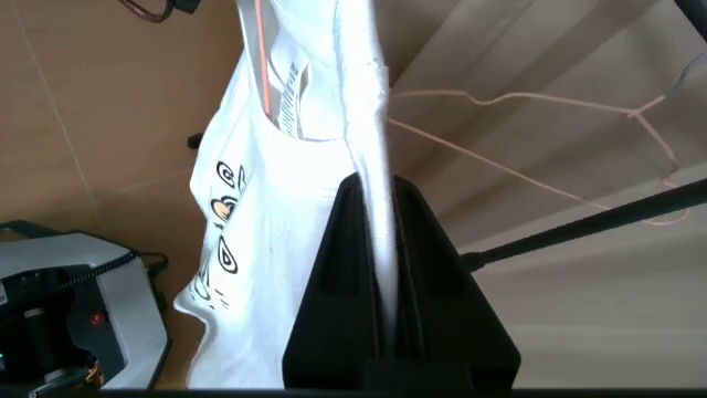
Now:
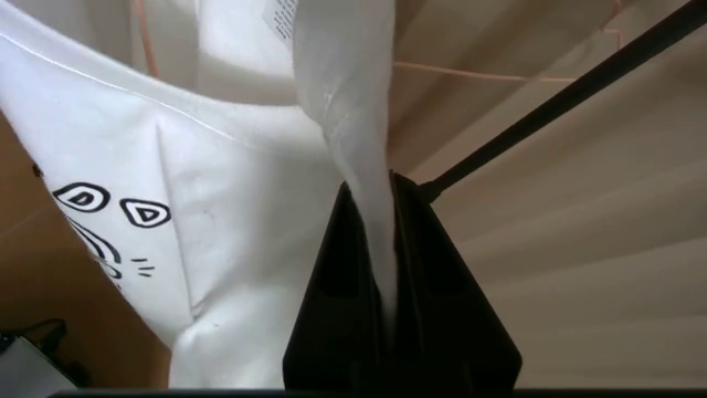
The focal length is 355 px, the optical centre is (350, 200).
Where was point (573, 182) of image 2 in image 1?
[632, 301]
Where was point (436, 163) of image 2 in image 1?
[505, 237]
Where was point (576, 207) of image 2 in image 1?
[630, 326]
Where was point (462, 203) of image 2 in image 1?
[519, 284]
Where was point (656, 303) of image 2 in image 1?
out of view
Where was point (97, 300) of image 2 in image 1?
[192, 252]
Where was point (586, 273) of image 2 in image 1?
out of view
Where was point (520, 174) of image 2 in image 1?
[581, 274]
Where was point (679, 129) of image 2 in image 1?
out of view
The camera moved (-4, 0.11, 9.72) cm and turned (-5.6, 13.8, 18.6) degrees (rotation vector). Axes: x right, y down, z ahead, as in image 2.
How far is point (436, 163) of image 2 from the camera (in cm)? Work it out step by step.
In image 1: (505, 237)
Lens distortion: small
Without the rotation = (505, 237) rotated by (5.6, -13.8, -18.6) degrees = (411, 167)
Shift in x = 411 - 436 = -25 px
Pixels from centre = 411 - 350 = 61 px
Depth = (focal length * move right - pixels from centre * move ahead) / shift = (355 * (-4) - 61 * 9.72) / (-25) = (-1420 - 592.92) / (-25) = -2012.92 / (-25) = 80.5 cm
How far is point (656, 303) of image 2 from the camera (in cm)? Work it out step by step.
In image 1: out of view, so can't triangulate
Depth by eye: about 64.2 cm
